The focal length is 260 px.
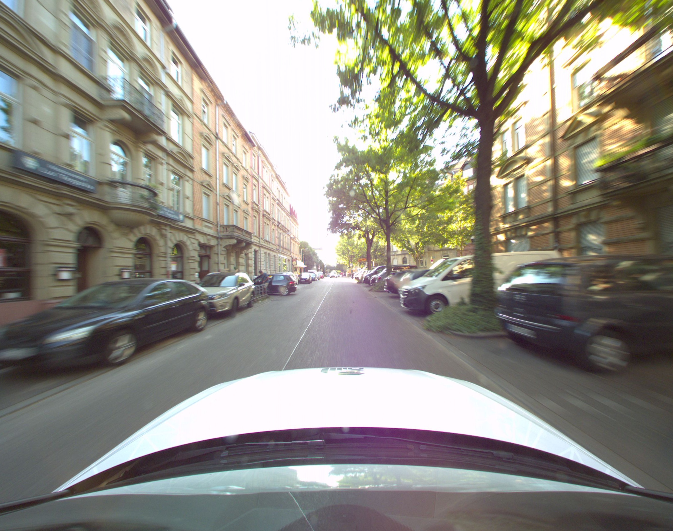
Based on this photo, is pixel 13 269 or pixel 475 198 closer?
pixel 475 198

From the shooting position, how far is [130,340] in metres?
4.90

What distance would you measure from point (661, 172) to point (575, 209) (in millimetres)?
2889

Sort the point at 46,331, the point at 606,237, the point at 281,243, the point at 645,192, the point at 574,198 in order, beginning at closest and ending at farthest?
the point at 46,331 → the point at 645,192 → the point at 606,237 → the point at 574,198 → the point at 281,243

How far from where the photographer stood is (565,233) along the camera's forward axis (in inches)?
480

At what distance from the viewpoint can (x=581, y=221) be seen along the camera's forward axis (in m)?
11.3

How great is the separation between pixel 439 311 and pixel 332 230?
2395cm

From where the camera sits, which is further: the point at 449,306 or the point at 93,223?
the point at 93,223

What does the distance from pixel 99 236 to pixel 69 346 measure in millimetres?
8901

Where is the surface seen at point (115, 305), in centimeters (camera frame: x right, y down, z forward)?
(-422, 76, 503)

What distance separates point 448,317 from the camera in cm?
642

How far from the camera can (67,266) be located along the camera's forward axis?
907cm

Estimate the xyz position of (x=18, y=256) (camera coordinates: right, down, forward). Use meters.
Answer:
(-10.13, -0.29, 8.41)

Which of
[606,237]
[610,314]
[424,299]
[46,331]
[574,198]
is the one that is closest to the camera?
[610,314]

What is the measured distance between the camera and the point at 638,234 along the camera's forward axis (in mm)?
9177

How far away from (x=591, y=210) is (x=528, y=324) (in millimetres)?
10611

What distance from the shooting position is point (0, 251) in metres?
7.65

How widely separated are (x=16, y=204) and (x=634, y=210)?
65.1 feet

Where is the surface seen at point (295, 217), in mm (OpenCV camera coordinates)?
(-8777, -10170, 56266)

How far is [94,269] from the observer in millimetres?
10782

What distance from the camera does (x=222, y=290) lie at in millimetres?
9249

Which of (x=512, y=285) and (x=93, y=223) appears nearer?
(x=512, y=285)

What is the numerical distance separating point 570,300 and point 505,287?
111 cm
